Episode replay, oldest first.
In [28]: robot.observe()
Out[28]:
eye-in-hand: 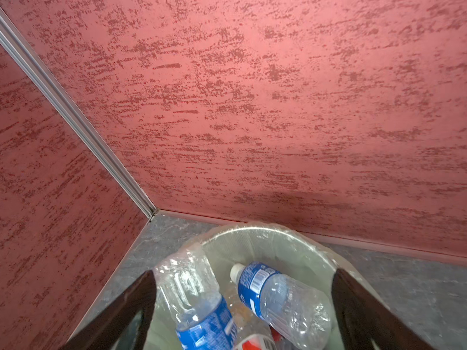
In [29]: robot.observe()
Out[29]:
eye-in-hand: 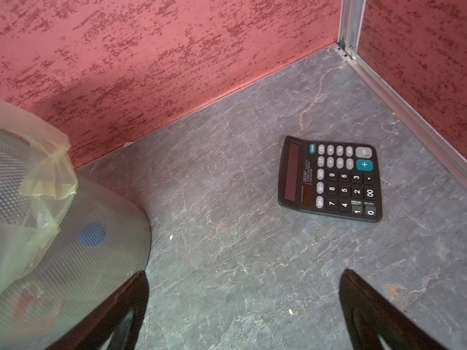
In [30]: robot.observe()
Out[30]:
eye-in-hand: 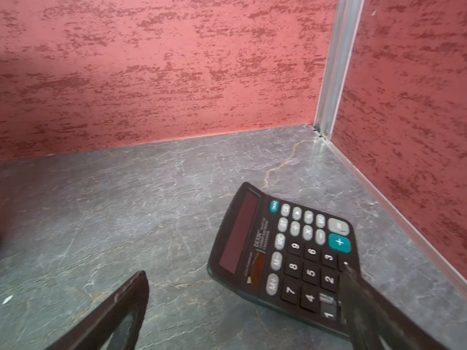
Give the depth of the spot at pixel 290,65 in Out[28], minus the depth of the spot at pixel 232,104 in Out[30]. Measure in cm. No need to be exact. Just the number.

-14

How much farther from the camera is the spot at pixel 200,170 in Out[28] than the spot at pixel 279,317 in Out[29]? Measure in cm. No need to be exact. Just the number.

28

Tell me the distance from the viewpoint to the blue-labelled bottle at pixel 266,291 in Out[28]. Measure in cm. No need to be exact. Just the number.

28

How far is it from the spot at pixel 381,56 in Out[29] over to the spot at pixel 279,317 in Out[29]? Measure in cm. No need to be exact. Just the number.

50

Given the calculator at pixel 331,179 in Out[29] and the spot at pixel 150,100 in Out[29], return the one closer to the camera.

calculator at pixel 331,179 in Out[29]

